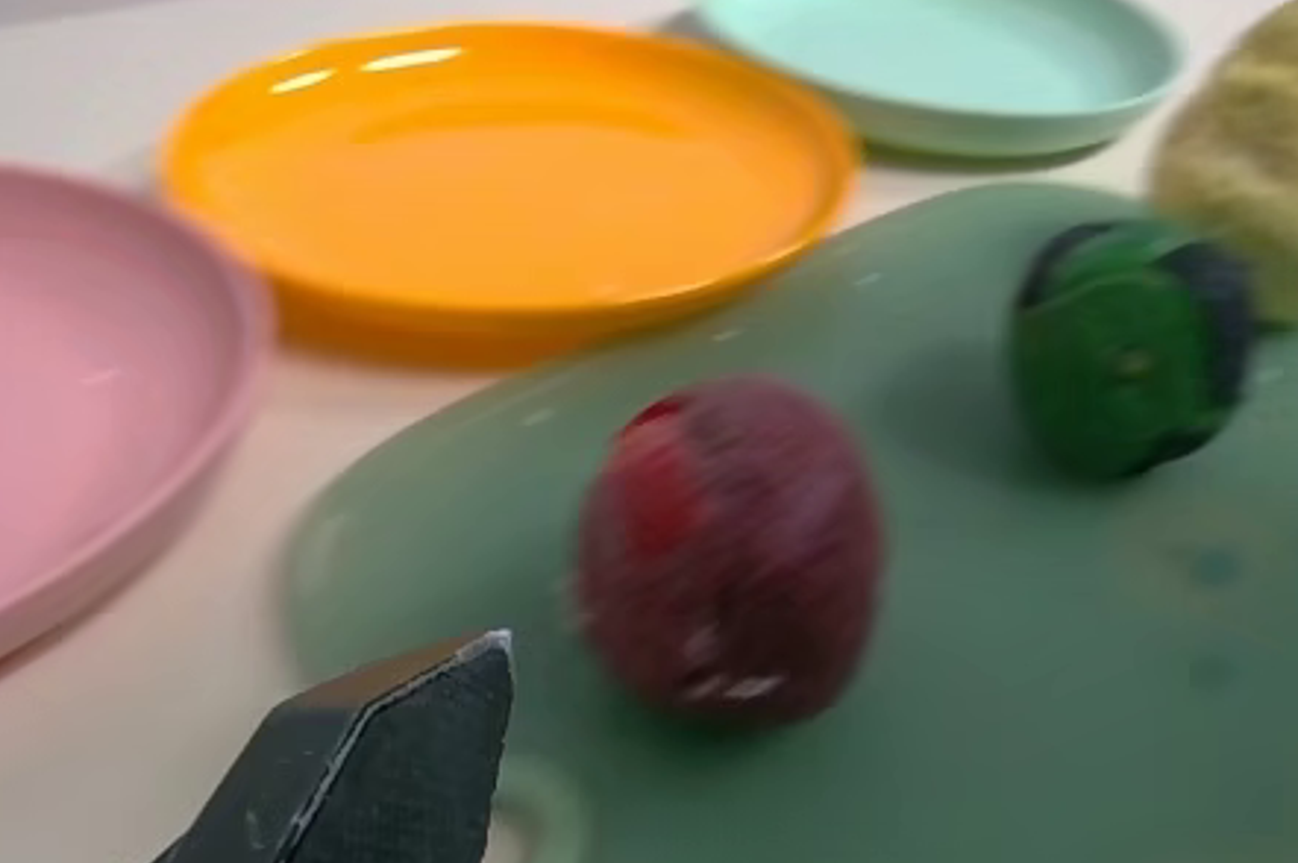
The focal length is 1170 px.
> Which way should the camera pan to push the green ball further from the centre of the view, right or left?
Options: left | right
left
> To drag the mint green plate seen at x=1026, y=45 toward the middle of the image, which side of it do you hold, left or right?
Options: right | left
left
